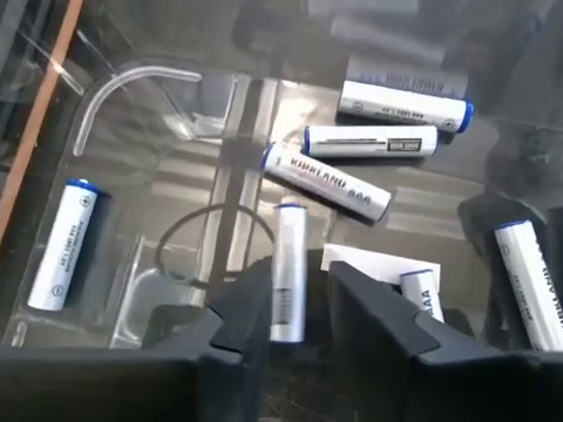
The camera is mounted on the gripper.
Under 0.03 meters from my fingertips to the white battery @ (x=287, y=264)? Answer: Yep.
